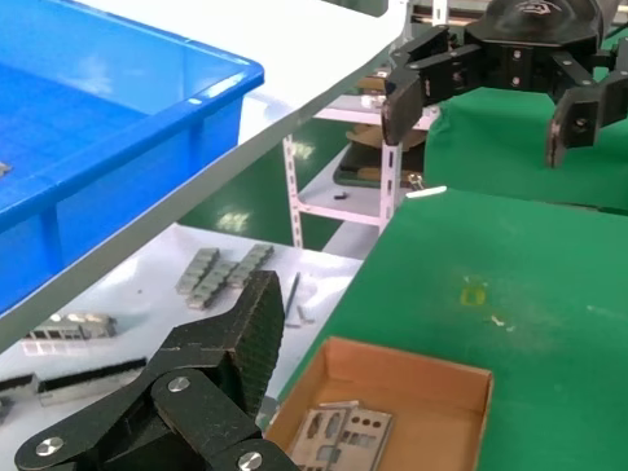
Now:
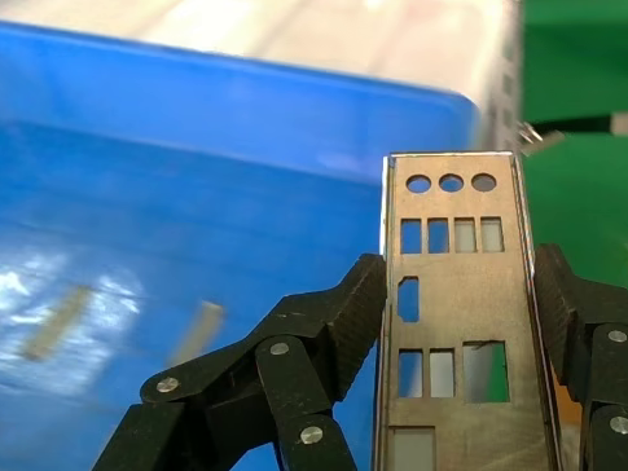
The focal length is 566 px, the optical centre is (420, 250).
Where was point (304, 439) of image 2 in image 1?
on the gripper
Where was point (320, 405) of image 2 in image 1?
on the gripper
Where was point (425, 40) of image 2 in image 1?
[291, 59]
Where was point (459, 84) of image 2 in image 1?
[296, 86]
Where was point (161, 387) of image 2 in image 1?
on the gripper
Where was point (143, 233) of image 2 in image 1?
out of view
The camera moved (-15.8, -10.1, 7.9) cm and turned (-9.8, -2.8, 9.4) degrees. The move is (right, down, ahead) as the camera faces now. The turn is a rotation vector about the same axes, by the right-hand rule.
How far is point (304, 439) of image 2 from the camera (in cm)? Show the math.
Same point in image 1: it moves with the camera, so can't triangulate
Depth ~ 9.1 cm
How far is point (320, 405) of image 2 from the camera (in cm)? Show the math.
Same point in image 1: it moves with the camera, so can't triangulate
Depth ~ 9.9 cm
